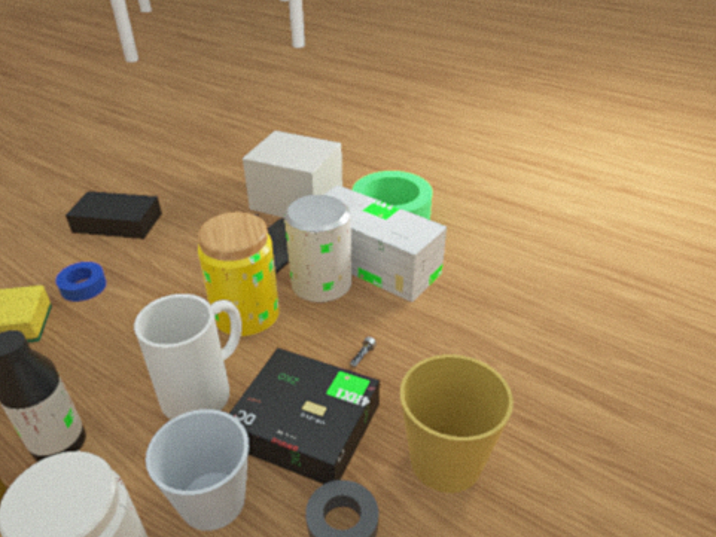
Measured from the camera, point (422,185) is 0.86 metres away.
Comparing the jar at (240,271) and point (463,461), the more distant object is the jar at (240,271).
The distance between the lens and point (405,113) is 1.15 metres.
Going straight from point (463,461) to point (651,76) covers 1.06 metres.
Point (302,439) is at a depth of 0.54 metres.
